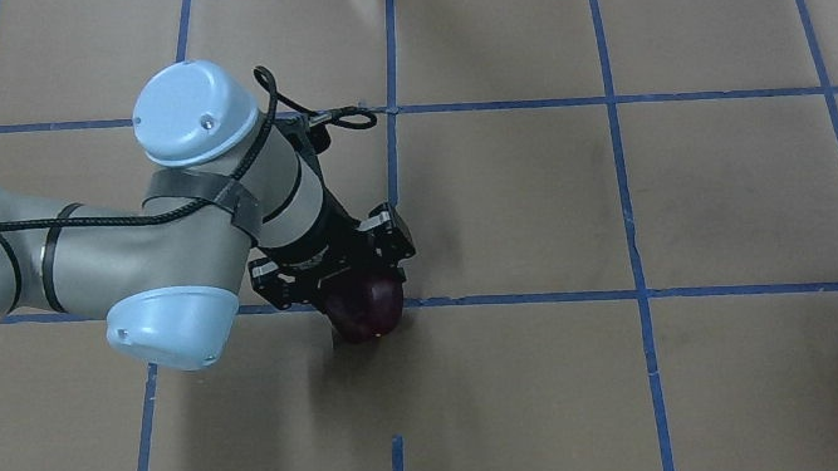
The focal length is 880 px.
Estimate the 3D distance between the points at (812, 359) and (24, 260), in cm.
70.1
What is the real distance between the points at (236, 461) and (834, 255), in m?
0.623
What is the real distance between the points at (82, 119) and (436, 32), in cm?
42.1
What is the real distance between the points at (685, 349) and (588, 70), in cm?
34.4
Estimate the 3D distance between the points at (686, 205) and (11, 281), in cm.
66.8
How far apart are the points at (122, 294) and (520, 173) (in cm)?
51.8
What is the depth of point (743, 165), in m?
0.929
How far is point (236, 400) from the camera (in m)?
0.853
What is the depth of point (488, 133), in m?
0.959
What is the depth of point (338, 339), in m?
0.867
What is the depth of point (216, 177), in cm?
56.4
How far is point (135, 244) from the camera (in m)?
0.556
